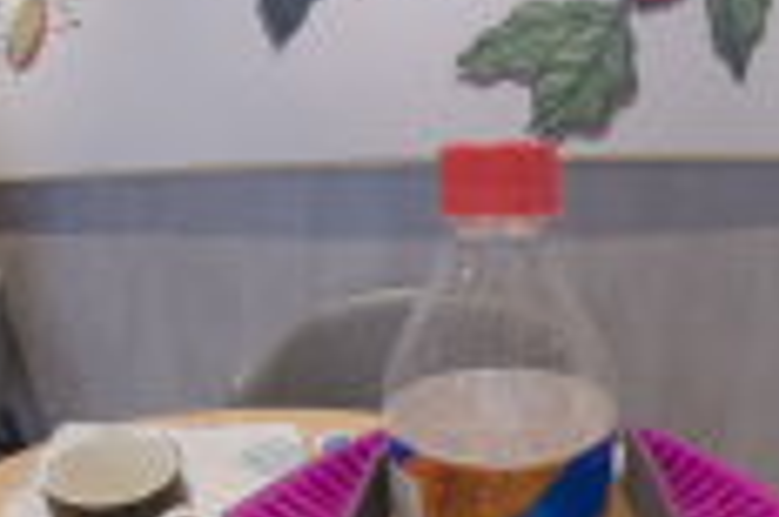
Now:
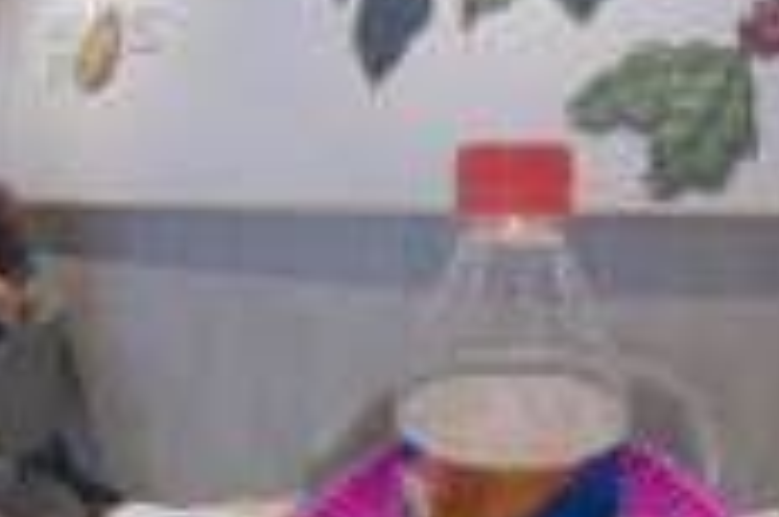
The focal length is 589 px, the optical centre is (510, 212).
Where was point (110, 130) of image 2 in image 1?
[39, 107]
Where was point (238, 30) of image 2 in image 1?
[154, 4]
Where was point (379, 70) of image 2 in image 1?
[282, 35]
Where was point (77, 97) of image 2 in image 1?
[7, 77]
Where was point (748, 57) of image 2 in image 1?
[628, 11]
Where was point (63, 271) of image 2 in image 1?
[2, 247]
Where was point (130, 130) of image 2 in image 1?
[58, 106]
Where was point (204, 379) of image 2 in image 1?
[135, 339]
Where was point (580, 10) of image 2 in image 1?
out of view
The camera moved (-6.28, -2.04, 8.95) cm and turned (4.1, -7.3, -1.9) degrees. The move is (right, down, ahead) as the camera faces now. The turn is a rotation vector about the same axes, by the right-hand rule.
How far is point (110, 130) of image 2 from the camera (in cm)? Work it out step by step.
Match in image 1: (39, 107)
Lens distortion: too large to triangulate
Depth ≈ 136.8 cm
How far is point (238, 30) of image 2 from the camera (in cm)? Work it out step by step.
Match in image 1: (154, 4)
Lens distortion: too large to triangulate
Depth ≈ 127.7 cm
